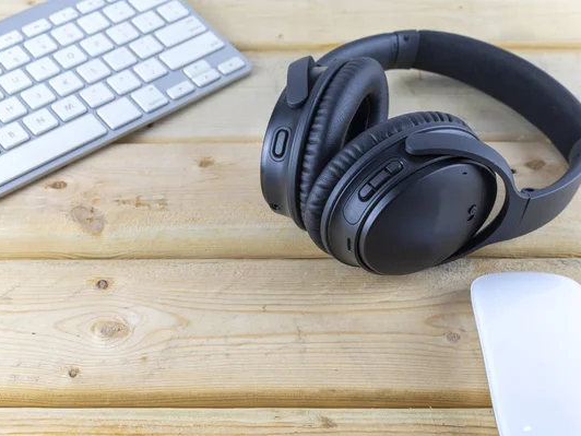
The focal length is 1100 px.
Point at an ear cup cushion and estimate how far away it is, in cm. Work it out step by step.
Position in the image: (354, 155)
Opposite edges: (304, 210), (435, 112)
Apparent size = sqrt((435 - 304)^2 + (210 - 112)^2) = 164 px
True size ≈ 8.0 cm
Distance = focal length * true size / apparent size = 1100 * 8.0 / 164 = 53.7 cm
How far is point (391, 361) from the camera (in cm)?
55.1
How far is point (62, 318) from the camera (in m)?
0.566
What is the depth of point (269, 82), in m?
0.692
